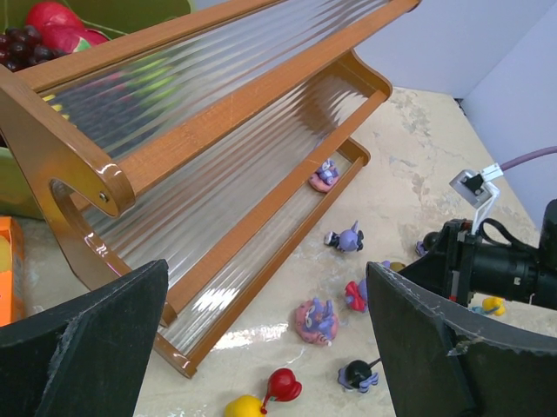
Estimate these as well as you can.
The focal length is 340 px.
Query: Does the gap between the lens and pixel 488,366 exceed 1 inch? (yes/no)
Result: yes
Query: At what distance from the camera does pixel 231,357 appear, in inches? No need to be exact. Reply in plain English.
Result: The camera is 17 inches from pixel 231,357.
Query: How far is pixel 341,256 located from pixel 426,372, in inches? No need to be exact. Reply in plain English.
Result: 19 inches
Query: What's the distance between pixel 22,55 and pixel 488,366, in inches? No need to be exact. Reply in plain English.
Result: 21 inches or so.
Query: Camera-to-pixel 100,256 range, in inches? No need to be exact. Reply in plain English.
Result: Maybe 10 inches.
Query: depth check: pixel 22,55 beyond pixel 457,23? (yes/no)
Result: no
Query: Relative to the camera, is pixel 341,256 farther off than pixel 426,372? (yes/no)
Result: yes
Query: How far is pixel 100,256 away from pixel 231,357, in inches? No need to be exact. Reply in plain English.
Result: Around 9 inches.
